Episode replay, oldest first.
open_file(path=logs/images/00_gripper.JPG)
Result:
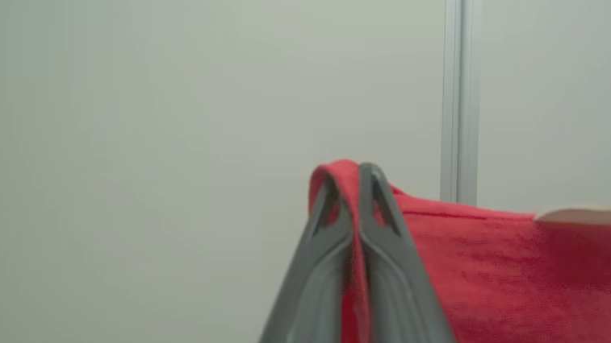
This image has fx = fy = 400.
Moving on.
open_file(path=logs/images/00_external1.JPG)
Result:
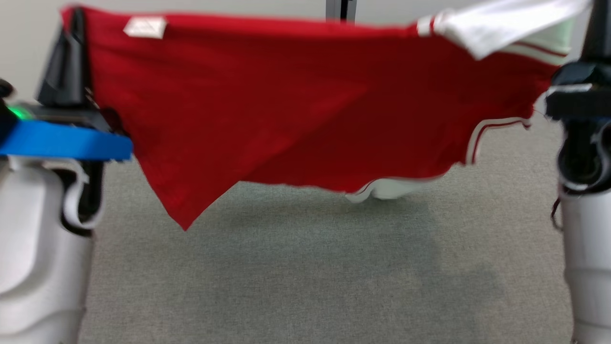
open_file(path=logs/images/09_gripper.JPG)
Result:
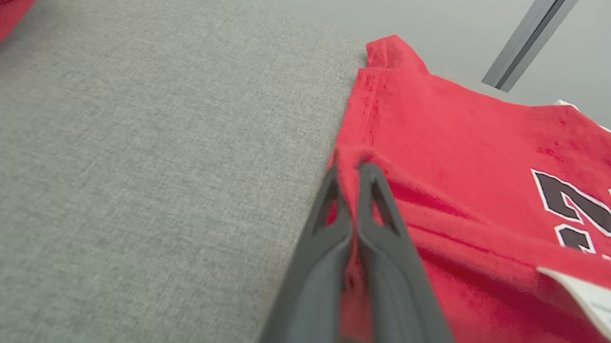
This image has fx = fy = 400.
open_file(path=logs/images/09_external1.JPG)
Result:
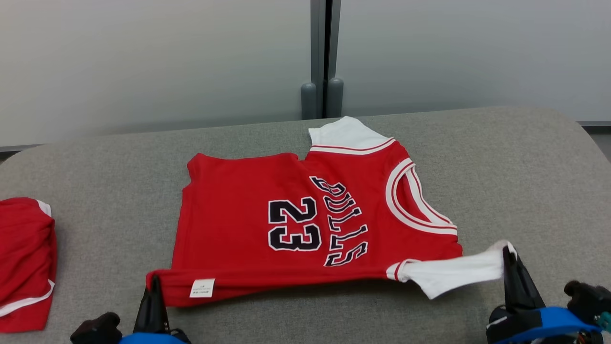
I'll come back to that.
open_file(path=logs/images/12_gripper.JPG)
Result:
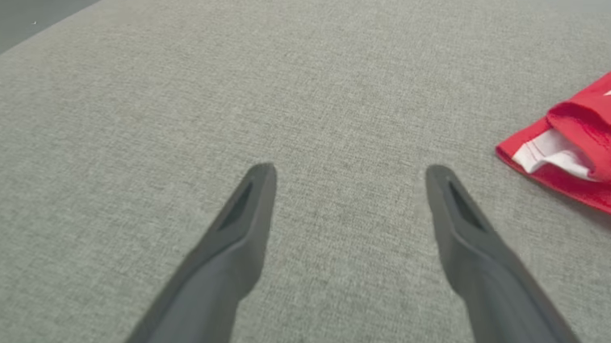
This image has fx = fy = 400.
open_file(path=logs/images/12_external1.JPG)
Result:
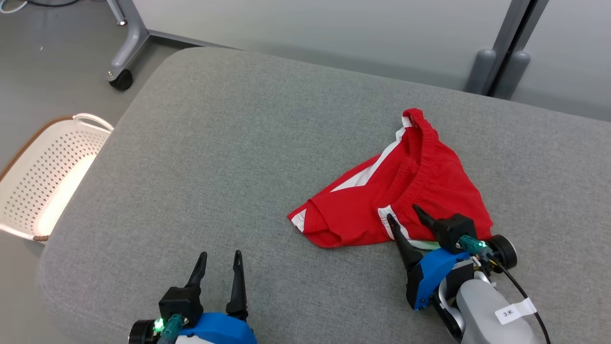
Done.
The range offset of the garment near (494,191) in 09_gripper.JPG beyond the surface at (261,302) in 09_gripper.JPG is 7.4 centimetres.
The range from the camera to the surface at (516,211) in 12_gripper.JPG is 16.4 centimetres.
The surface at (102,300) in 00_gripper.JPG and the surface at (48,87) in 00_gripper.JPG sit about 31.0 centimetres from each other.
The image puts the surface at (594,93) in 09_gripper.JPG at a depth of 63.8 centimetres.
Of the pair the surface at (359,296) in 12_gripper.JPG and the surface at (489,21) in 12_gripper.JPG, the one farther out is the surface at (489,21) in 12_gripper.JPG.
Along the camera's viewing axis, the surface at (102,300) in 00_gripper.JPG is 60.5 centimetres out.
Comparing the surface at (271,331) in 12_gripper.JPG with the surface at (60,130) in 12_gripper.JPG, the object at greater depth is the surface at (60,130) in 12_gripper.JPG.
